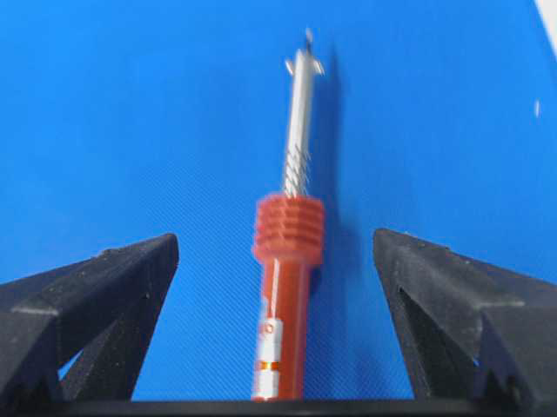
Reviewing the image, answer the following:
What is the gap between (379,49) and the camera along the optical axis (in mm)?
251

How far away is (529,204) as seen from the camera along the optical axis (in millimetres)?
203

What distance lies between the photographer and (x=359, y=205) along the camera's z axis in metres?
0.22

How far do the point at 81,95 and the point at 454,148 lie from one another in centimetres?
18.4

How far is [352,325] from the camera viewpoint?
0.20 meters

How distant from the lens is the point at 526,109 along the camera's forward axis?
221mm

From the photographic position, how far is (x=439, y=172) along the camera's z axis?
0.22m

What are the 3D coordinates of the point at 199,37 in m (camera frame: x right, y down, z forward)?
(-0.038, -0.090, 0.284)

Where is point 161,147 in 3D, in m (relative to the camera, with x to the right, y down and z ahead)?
(-0.052, -0.032, 0.257)

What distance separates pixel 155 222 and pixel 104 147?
0.175 feet

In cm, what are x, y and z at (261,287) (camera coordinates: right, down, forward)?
(-0.5, 2.7, 21.4)

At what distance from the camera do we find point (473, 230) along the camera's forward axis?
0.666 feet

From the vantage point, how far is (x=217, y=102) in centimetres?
26.1

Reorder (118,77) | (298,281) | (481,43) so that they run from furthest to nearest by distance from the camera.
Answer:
(118,77), (481,43), (298,281)

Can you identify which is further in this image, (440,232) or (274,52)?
(274,52)

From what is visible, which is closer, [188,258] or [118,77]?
[188,258]

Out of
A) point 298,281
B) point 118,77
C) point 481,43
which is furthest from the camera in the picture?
point 118,77

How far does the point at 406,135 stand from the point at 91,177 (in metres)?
0.14

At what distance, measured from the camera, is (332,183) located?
227mm

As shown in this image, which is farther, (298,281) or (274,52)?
(274,52)

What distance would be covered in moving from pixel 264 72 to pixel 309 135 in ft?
0.14

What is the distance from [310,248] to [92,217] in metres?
0.11

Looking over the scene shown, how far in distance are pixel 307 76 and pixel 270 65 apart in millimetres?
30
